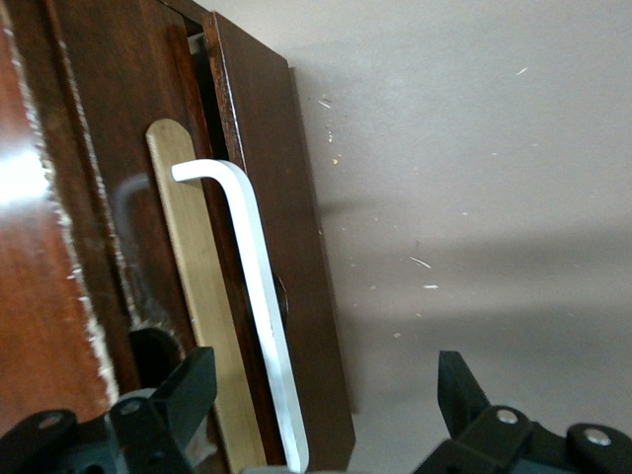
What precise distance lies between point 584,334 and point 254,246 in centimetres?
25.1

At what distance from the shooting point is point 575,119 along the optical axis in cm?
24.9

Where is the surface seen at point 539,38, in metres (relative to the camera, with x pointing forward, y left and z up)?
(0.246, -0.143, 0.132)

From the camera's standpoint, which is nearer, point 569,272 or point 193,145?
point 193,145

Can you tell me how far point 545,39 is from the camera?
0.24m

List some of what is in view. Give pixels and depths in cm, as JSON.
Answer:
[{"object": "handle bar", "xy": [258, 296], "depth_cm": 16.9}]

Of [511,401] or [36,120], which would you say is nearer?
[36,120]

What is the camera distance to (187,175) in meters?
0.16

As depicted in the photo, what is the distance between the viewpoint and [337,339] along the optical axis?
1.051ft

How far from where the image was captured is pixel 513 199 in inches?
10.60

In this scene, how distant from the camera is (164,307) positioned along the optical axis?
0.501 feet

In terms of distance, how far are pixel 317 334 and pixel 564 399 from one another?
19.2 cm

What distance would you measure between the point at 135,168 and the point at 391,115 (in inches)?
7.68

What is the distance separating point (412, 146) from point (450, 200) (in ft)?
0.16

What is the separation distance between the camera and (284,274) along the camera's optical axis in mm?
239

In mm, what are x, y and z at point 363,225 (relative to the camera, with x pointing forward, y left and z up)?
(306, -36, 12)

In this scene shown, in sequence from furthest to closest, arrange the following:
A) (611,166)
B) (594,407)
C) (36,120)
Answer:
1. (594,407)
2. (611,166)
3. (36,120)

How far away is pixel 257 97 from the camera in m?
0.23
